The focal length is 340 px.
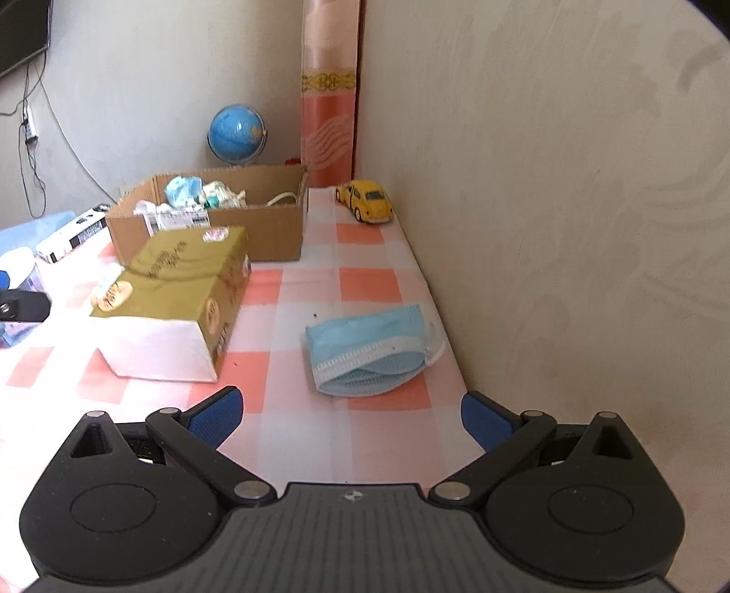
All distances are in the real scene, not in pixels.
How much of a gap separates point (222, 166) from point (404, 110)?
1.06 m

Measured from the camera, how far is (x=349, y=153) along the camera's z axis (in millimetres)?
871

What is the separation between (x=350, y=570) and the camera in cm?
3.7

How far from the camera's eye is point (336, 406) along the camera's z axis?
0.704 feet

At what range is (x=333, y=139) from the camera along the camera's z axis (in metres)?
0.83

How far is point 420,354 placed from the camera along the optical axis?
0.22m

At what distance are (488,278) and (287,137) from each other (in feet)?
3.98

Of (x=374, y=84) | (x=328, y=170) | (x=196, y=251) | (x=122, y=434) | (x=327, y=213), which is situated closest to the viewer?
(x=122, y=434)

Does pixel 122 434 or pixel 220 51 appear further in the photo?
pixel 220 51

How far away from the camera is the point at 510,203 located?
0.18 m

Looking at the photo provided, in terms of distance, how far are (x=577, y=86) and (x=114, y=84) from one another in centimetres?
155.0

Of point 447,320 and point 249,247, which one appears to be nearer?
point 447,320

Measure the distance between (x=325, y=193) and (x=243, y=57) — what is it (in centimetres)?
93.5

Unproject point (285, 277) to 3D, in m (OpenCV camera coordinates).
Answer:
(-0.069, -0.036, 0.327)

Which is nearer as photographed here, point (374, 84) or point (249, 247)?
point (249, 247)

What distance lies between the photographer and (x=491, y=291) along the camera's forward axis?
8.36 inches

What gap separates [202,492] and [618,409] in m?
0.14

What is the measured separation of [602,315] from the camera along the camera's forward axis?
0.11 metres

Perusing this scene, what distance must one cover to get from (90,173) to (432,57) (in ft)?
5.05

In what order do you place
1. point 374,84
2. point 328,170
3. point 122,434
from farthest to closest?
point 328,170
point 374,84
point 122,434

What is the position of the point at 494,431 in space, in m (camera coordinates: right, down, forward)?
(0.045, 0.038, 0.100)

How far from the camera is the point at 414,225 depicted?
1.248 feet

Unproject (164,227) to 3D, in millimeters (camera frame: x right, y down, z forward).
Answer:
(-199, -90, 306)
